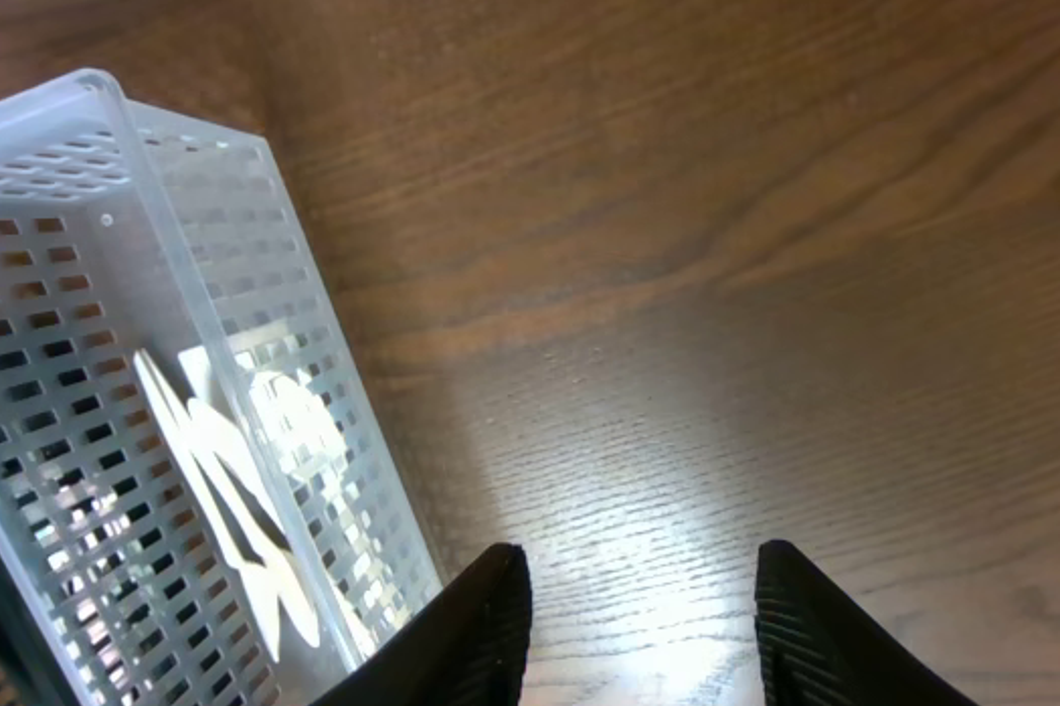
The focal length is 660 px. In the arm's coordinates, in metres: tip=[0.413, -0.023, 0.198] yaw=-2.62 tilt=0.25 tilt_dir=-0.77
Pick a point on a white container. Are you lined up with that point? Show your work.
White container: pixel (126, 245)
Going straight down, the gripper lands at: (665, 342)
Offset right in the picture: about -0.255 m
Offset up in the picture: about 0.043 m
Picture right, in the arm's axes = (cos(yaw), sin(yaw)) = (cos(-2.62), sin(-2.62)) = (-0.867, -0.498)
Picture up, in the arm's axes = (-sin(yaw), cos(yaw)) = (0.498, -0.867)
Move = offset right * picture right + offset up * picture up = -0.255 * (-0.867, -0.498) + 0.043 * (0.498, -0.867) = (0.242, 0.090) m
Goal = tip + move = (0.413, -0.023) + (0.242, 0.090) = (0.655, 0.067) m
Length of the move = sqrt(0.242^2 + 0.090^2) = 0.258 m
Lined up (within 0.02 m)? 0.258 >= 0.02, so no
